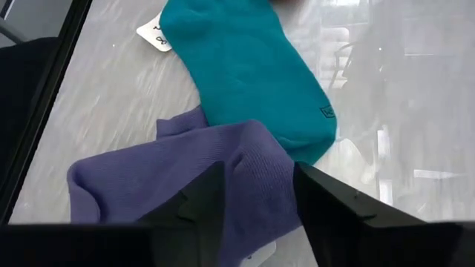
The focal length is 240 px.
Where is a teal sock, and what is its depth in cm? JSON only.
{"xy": [256, 81], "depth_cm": 16.5}
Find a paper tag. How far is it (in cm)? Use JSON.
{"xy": [149, 30], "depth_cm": 20.1}
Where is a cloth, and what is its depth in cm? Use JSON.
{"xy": [126, 180], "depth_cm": 14.6}
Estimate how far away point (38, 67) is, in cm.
22.1
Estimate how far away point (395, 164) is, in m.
0.142
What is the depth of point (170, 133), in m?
0.163
